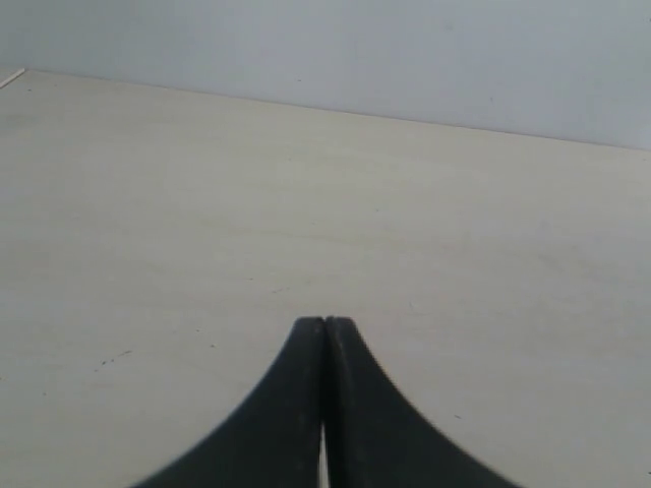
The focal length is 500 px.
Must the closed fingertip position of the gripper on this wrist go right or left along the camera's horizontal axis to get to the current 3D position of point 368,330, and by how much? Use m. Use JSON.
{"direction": "right", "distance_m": 0.031}

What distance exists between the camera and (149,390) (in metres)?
0.300

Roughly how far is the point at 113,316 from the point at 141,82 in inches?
16.50

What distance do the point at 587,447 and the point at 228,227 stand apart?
305 millimetres

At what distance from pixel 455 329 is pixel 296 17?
42.1 centimetres

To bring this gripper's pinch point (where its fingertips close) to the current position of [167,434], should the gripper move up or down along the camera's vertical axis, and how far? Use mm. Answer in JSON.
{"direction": "down", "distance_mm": 86}

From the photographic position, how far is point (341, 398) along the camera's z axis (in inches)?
3.24

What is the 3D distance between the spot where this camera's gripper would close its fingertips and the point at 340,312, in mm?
252

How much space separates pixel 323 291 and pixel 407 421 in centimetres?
31.2

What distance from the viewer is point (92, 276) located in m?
0.371

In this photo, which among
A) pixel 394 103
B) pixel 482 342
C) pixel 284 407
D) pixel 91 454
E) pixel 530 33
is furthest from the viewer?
pixel 394 103

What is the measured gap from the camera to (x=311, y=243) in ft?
1.416

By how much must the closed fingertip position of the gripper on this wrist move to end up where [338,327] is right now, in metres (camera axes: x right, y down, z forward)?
(0.001, -0.009, -0.010)

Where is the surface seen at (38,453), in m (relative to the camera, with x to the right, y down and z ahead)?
(-0.149, 0.121, 0.263)

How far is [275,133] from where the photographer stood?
59.6cm

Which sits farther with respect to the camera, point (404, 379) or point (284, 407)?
point (404, 379)

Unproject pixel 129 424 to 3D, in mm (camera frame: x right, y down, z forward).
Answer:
(-108, 113, 282)

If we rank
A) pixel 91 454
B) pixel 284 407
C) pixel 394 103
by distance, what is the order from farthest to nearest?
1. pixel 394 103
2. pixel 91 454
3. pixel 284 407

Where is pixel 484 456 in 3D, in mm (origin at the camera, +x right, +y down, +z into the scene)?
(93, 136, 291)

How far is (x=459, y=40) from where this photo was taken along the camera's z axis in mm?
612

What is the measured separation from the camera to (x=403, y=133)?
0.637 m

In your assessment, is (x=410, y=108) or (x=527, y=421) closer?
(x=527, y=421)

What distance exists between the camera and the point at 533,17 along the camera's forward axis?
59.1 centimetres

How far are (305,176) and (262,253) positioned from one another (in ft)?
0.450

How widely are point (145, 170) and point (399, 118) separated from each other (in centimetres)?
34.4

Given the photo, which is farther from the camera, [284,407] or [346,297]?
[346,297]

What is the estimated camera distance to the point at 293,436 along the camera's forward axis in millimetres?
70
